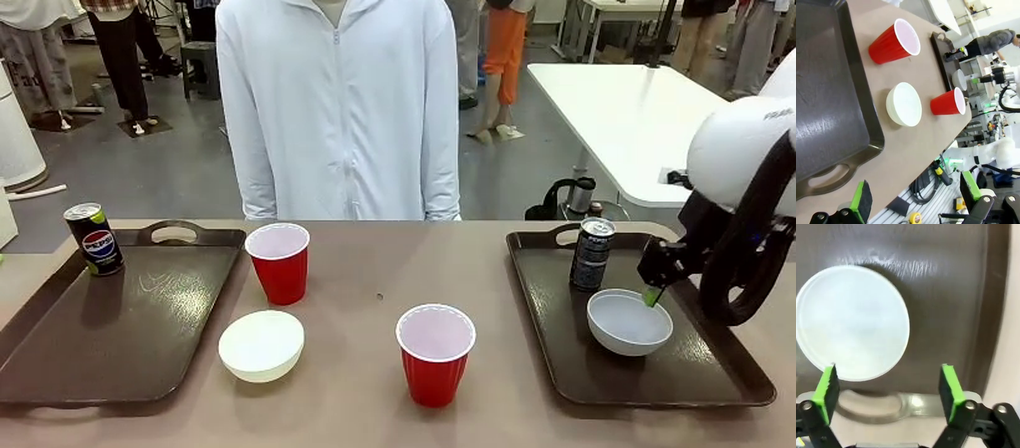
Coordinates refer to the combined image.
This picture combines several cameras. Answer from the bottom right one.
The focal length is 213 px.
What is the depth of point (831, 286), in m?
0.207
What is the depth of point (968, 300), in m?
0.228
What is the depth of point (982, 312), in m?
0.228
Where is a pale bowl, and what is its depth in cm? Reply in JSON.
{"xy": [850, 321], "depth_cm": 23.7}
